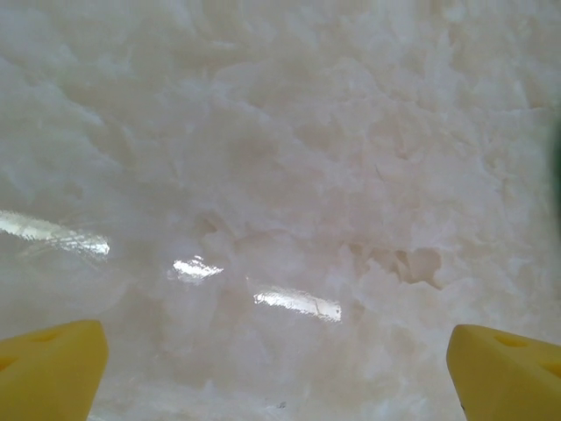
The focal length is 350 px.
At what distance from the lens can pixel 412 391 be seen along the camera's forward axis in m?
0.229

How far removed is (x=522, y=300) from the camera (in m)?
0.271

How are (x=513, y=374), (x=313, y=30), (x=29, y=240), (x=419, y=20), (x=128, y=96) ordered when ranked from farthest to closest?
(x=419, y=20) → (x=313, y=30) → (x=128, y=96) → (x=29, y=240) → (x=513, y=374)

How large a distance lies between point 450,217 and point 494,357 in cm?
19.8

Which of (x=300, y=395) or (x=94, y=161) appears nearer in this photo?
(x=94, y=161)

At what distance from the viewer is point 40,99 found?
0.169 m

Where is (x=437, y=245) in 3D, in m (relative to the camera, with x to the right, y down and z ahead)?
(0.117, 0.023, 0.247)

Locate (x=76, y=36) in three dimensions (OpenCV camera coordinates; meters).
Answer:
(-0.103, -0.092, 0.177)

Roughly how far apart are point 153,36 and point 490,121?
0.258 meters

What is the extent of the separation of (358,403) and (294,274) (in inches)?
3.63

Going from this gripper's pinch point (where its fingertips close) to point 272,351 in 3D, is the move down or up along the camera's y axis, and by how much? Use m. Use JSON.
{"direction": "down", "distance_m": 0.045}

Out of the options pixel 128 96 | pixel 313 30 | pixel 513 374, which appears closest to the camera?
pixel 513 374

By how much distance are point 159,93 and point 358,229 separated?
14.5cm

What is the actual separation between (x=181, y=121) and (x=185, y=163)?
0.94 inches

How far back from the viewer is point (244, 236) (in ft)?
0.650

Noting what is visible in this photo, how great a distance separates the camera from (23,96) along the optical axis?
166 millimetres

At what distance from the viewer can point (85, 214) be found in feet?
0.562

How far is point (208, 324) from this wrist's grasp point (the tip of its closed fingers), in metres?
0.103

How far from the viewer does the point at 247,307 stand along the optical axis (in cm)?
19.5

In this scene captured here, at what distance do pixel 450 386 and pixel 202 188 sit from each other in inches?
8.55

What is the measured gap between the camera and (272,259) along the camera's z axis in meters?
0.203

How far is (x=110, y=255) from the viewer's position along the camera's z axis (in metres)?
0.173

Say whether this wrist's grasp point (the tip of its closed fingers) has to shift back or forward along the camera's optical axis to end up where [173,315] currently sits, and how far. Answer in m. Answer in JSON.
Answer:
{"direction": "forward", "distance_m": 0.088}

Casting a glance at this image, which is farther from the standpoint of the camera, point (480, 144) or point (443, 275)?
point (480, 144)

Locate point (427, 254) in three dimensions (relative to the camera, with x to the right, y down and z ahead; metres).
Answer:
(0.108, 0.029, 0.243)

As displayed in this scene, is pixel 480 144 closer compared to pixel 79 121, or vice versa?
pixel 79 121

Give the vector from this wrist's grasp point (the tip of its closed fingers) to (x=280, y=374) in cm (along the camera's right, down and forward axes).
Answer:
(0.2, 5.8, 10.4)
